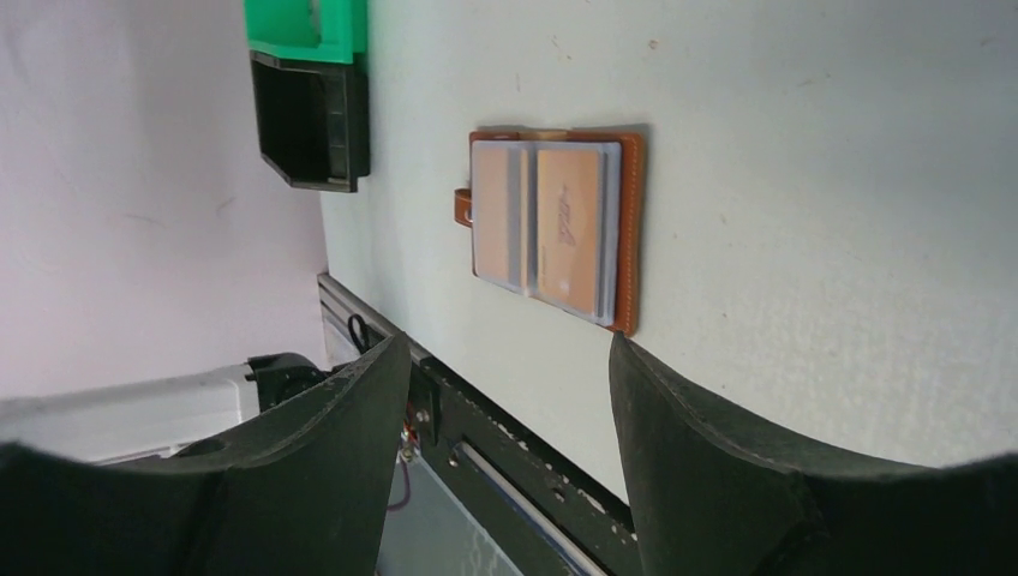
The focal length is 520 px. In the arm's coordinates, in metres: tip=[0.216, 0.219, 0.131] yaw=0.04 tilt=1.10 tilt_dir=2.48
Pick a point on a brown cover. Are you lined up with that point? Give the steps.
Brown cover: at (630, 138)
Going straight down, the gripper lands at: (751, 285)
Error right in the picture ≈ -0.064 m
Error up in the picture ≈ 0.059 m
Picture right, in the arm's axes = (cos(yaw), sin(yaw)) = (cos(0.04), sin(0.04)) = (0.999, 0.040)
Picture up, in the arm's axes = (-sin(yaw), cos(yaw)) = (-0.040, 0.999)
Move = error right × picture right + error up × picture up = -0.064 × (0.999, 0.040) + 0.059 × (-0.040, 0.999) = (-0.066, 0.056) m
Target = tip + move = (0.216, 0.219) + (-0.066, 0.056) = (0.150, 0.275) m
Distance to move = √((-0.066)² + 0.056²) = 0.087 m
Lined up (within 0.02 m)? 0.087 ≥ 0.02, so no
